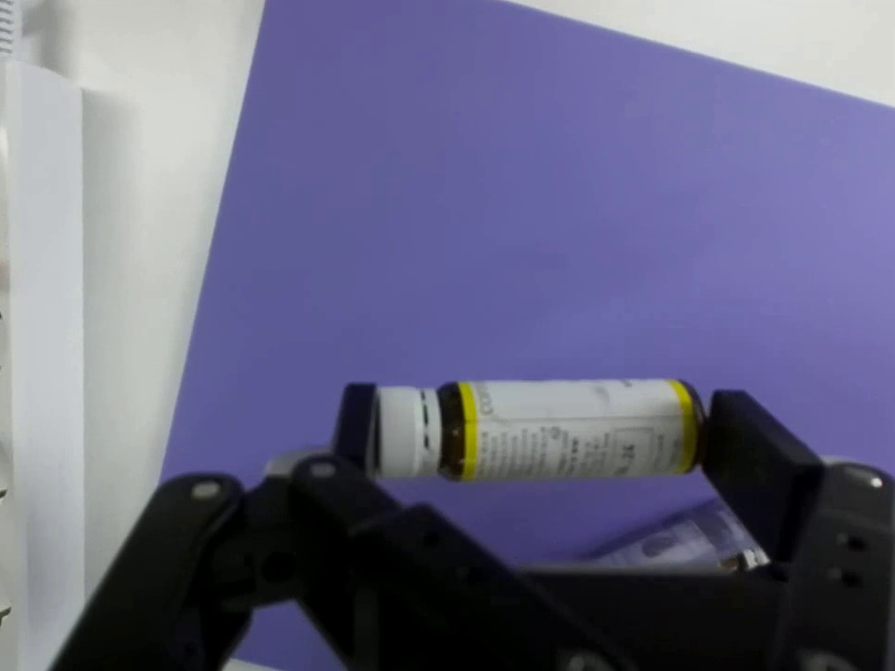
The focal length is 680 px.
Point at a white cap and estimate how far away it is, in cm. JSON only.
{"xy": [409, 408], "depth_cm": 16.1}
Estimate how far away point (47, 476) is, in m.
0.239
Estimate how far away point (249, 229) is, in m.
0.250
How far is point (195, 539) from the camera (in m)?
0.099
